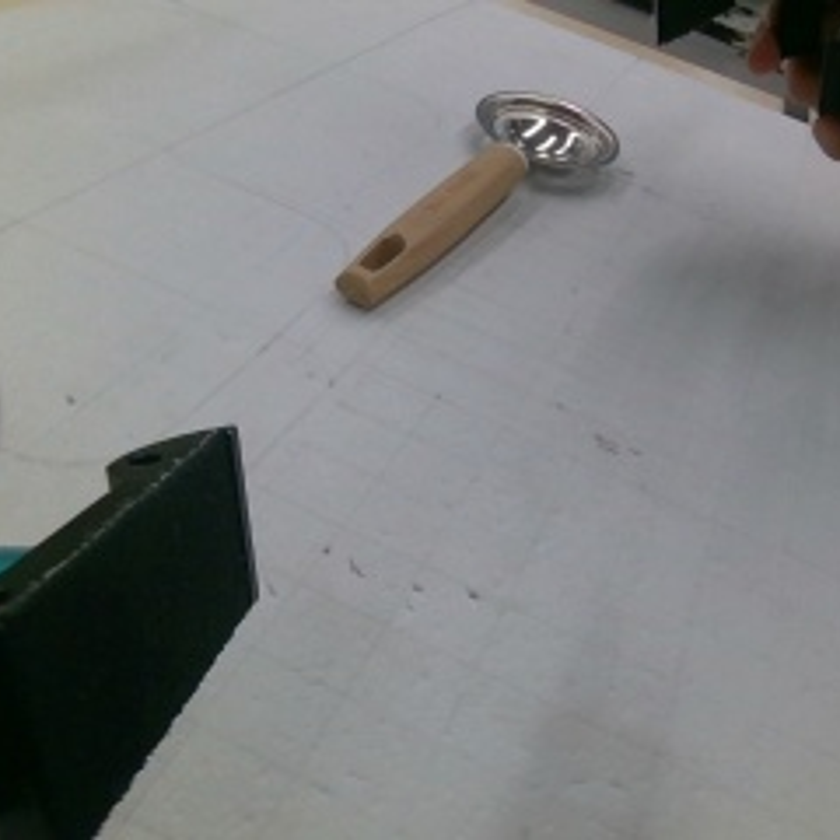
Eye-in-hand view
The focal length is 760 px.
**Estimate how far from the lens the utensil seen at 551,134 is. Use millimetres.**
379 millimetres

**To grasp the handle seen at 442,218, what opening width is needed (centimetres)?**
2.1 centimetres

